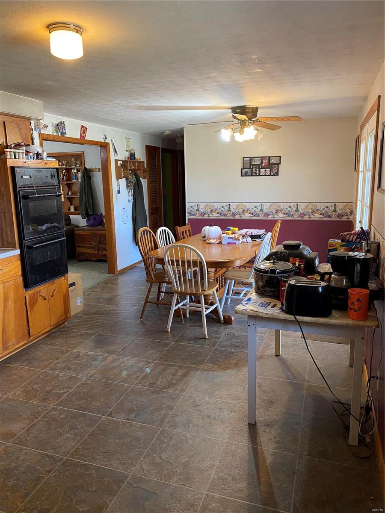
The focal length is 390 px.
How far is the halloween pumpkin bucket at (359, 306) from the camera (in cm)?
206.0
